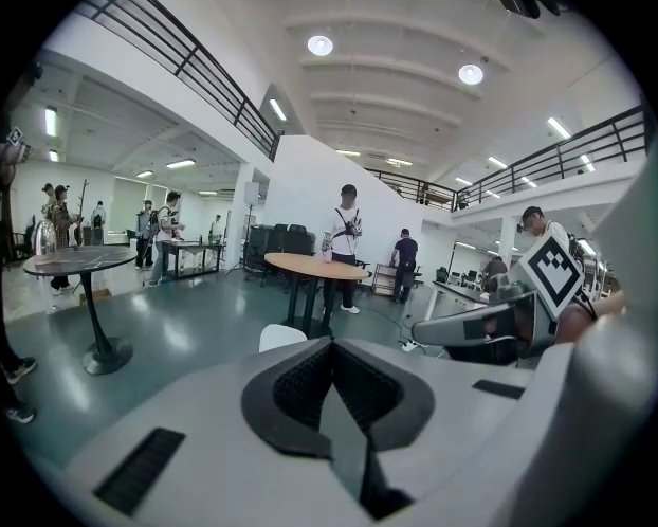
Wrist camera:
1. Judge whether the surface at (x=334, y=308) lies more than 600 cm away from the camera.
no
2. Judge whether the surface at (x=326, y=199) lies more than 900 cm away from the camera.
no
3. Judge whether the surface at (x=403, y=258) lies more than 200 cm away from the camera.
yes
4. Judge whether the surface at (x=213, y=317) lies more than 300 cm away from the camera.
no
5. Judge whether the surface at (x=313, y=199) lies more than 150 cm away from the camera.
yes
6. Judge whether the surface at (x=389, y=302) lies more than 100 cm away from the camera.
yes
